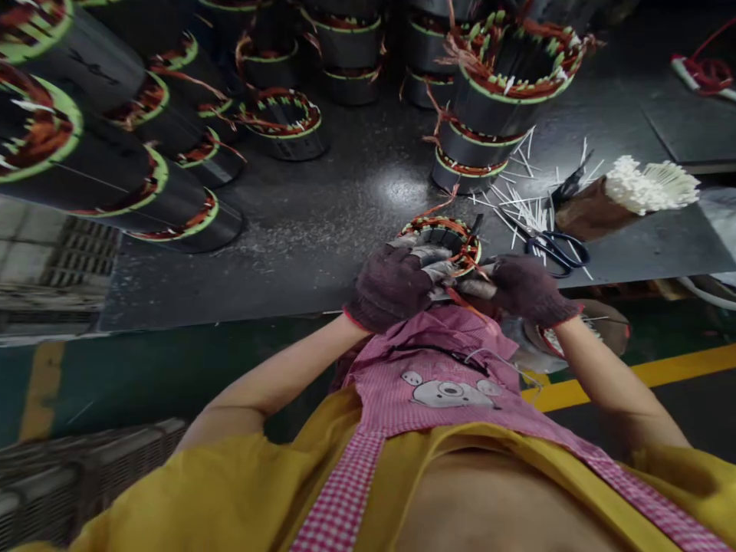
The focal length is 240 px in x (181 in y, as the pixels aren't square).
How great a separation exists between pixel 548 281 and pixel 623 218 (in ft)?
0.58

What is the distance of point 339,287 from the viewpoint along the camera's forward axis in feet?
1.24

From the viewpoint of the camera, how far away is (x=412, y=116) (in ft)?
1.53

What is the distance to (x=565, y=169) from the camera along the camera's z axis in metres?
0.39

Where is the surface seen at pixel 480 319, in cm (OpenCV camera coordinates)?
(25.6, 13.4, 50.7)

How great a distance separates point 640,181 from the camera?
0.22 meters

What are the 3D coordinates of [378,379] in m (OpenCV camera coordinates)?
(0.017, 0.192, 0.343)

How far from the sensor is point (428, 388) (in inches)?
13.09

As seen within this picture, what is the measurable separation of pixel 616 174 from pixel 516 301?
0.25 metres

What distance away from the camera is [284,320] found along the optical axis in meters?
1.22

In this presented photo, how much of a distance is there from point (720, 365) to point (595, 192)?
1646 mm

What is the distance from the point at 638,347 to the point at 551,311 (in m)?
1.23

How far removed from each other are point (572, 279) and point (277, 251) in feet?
1.56

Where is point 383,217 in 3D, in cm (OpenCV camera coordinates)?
(2.8, -13.2, 40.8)

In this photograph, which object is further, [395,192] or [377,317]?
[395,192]

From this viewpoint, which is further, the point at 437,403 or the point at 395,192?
the point at 395,192

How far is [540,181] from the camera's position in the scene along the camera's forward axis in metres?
0.39

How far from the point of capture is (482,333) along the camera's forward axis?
0.49 meters

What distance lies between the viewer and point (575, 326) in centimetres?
24.6

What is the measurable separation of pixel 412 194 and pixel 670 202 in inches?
13.95
